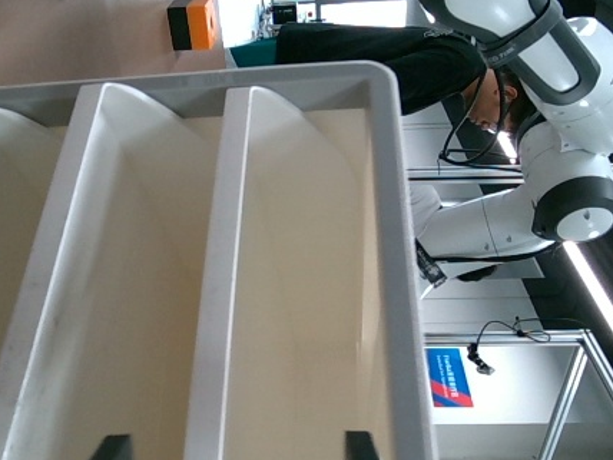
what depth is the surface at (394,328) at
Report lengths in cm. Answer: about 19 centimeters
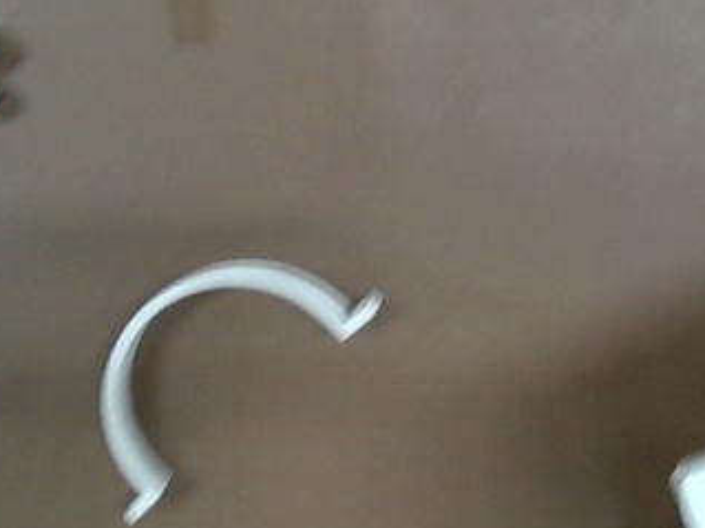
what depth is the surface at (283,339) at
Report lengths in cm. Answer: about 53 centimeters
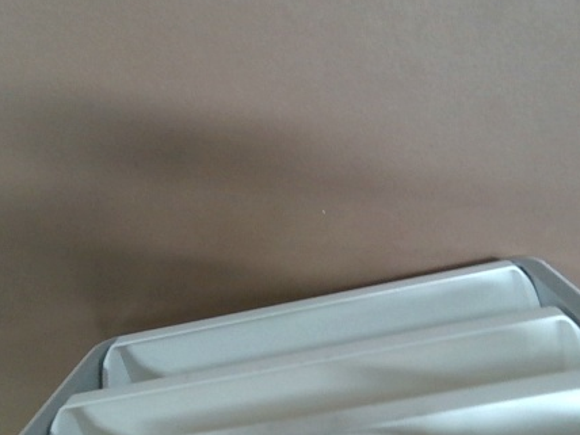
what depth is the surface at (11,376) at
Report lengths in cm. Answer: about 35 centimeters
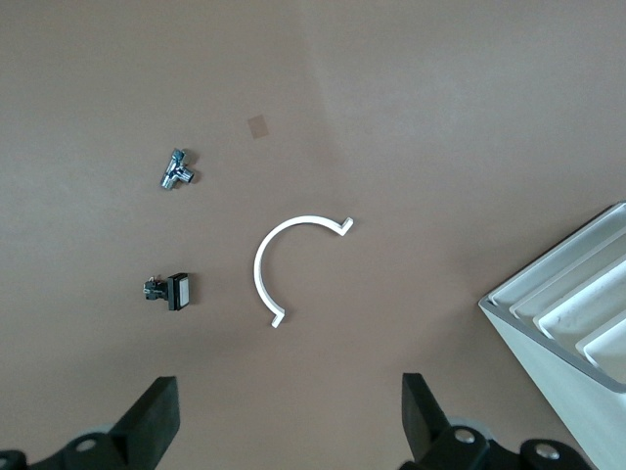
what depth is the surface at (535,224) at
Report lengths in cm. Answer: about 58 centimeters
